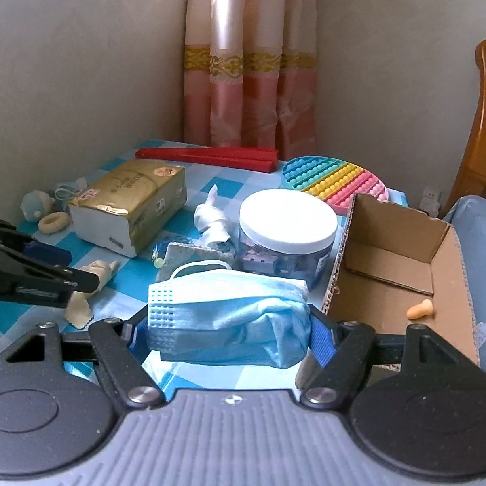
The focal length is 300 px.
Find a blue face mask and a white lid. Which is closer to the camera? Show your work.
Blue face mask: pixel (228, 318), depth ≈ 11.4 cm
White lid: pixel (286, 219), depth ≈ 29.5 cm
Depths: 11.4 < 29.5
Closer to the camera: blue face mask
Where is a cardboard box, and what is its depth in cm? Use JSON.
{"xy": [398, 260], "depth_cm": 35.0}
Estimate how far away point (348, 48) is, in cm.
94.6
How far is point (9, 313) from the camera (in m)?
0.26
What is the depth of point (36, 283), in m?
0.16
